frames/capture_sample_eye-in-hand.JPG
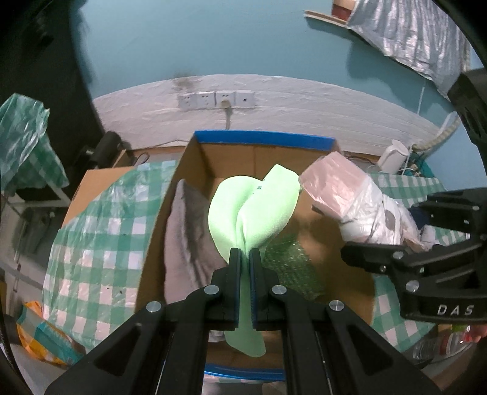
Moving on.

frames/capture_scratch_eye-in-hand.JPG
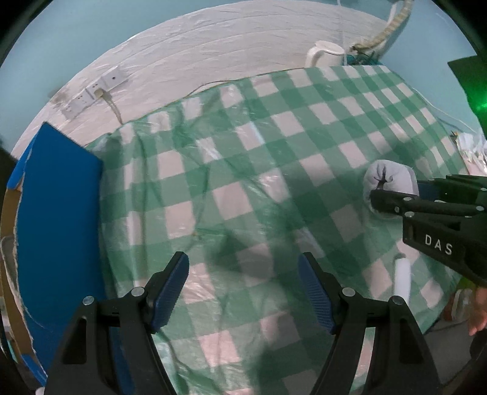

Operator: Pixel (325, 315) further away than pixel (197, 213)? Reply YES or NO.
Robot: NO
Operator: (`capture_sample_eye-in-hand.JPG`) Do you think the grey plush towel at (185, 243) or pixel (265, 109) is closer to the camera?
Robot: grey plush towel at (185, 243)
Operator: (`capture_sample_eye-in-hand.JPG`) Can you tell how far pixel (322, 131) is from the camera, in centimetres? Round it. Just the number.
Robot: 83
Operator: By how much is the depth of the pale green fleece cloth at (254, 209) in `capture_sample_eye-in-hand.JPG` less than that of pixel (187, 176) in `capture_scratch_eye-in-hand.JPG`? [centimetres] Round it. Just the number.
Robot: 6
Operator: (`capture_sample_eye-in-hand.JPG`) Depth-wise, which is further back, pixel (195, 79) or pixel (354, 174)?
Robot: pixel (195, 79)
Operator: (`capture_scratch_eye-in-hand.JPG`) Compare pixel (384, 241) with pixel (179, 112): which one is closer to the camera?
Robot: pixel (384, 241)
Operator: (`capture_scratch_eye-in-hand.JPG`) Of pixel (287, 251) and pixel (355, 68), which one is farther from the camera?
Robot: pixel (355, 68)
